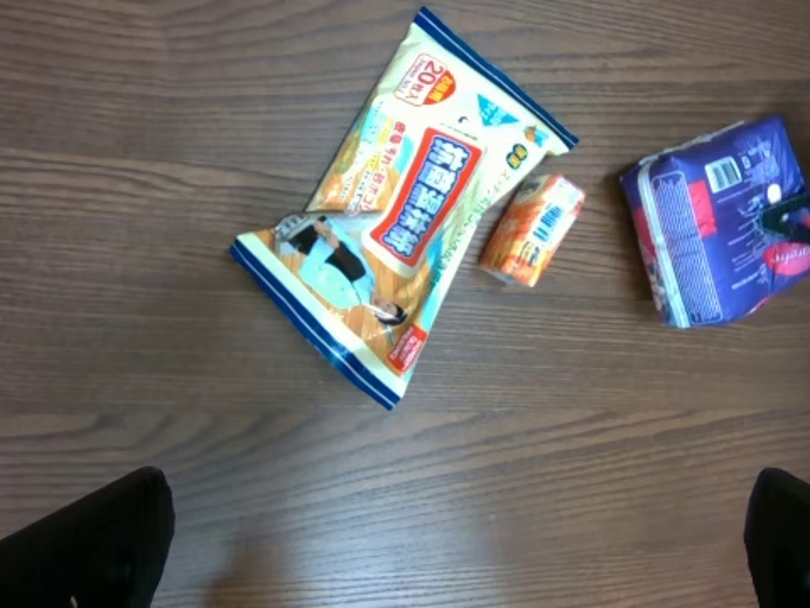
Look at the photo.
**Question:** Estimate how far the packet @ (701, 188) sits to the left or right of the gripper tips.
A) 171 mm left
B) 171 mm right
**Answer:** B

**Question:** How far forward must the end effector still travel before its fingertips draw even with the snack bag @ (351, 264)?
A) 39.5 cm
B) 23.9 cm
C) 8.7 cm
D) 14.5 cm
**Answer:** B

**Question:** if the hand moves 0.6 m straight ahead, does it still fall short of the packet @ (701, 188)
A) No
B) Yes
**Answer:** A

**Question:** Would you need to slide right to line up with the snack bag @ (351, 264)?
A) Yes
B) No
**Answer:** B

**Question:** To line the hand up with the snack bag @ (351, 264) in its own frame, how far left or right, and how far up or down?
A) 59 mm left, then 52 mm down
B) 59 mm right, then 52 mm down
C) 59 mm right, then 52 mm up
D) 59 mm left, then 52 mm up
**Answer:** A

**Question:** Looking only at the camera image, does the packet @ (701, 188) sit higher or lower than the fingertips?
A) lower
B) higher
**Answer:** B

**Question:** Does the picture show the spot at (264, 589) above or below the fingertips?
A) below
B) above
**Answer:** A

